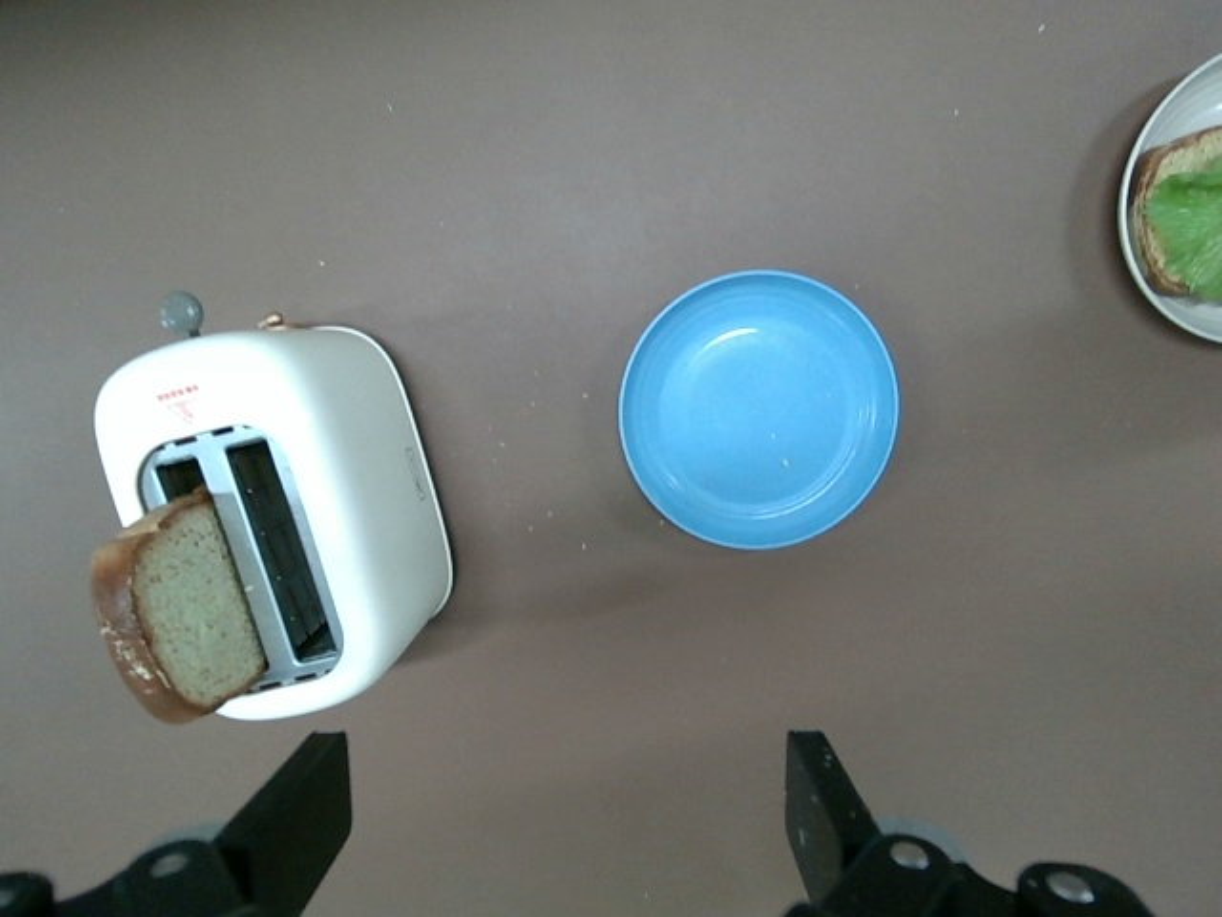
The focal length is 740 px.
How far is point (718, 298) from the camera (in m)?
0.522
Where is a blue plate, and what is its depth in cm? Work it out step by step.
Location: (760, 392)
Opposite edges: (619, 409), (898, 409)
Size in pixels = 898 - 619 = 279 px
Physical size ≈ 19.7 cm
Distance = focal length × physical size / size in pixels = 740 × 19.7 / 279 = 52.3 cm
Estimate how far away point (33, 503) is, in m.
0.574
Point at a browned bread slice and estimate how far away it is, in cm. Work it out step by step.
Location: (172, 610)
Opposite edges: (141, 521), (207, 712)
Size in pixels = √((207 - 141)² + (712 - 521)²) = 202 px
Physical size ≈ 10.1 cm
Distance = focal length × physical size / size in pixels = 740 × 10.1 / 202 = 37.0 cm
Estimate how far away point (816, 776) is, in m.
0.128
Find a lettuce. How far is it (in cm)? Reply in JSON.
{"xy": [1186, 201], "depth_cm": 49.5}
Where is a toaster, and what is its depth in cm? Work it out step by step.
Location: (287, 419)
Opposite edges: (222, 333), (344, 700)
Size in pixels = √((344 - 222)² + (700 - 333)²) = 387 px
Physical size ≈ 21.4 cm
Distance = focal length × physical size / size in pixels = 740 × 21.4 / 387 = 40.9 cm
